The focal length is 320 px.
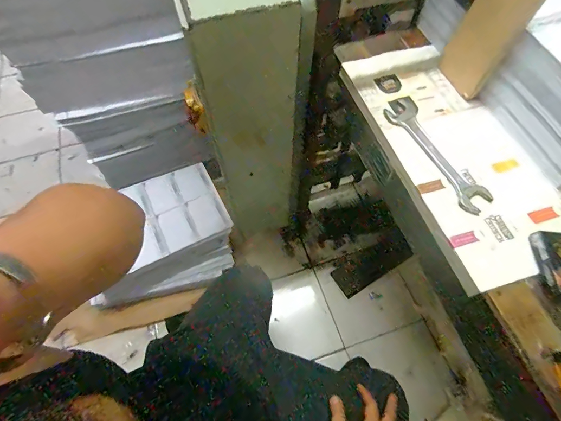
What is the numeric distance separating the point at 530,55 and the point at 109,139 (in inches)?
41.11

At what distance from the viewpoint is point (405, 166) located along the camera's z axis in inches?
21.24

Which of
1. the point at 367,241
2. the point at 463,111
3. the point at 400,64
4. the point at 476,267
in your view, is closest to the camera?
the point at 476,267

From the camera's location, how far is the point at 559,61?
0.45m

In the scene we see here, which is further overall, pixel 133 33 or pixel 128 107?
pixel 128 107

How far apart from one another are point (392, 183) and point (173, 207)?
778mm

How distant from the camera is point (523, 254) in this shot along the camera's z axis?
453mm

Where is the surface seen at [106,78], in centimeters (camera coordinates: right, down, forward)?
(-46.4, -35.1, 85.4)

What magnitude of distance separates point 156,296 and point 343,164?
0.81 metres

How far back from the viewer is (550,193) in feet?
1.65

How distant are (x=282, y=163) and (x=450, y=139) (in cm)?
74.1

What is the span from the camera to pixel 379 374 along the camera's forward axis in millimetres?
609

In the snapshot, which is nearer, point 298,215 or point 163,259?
point 163,259

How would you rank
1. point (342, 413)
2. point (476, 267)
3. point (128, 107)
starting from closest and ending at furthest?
point (476, 267) < point (342, 413) < point (128, 107)

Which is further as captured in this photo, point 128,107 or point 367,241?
point 367,241

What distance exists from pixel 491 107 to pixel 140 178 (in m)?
1.05

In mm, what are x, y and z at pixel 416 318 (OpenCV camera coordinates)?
(451, 360, 1066)

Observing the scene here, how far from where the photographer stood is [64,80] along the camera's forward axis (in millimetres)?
821

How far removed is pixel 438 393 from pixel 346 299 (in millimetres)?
384

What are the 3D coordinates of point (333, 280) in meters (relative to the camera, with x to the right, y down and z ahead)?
(0.192, 0.257, 1.173)

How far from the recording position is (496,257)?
0.46 m

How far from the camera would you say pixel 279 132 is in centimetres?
118.0

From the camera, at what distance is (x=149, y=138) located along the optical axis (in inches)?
41.65
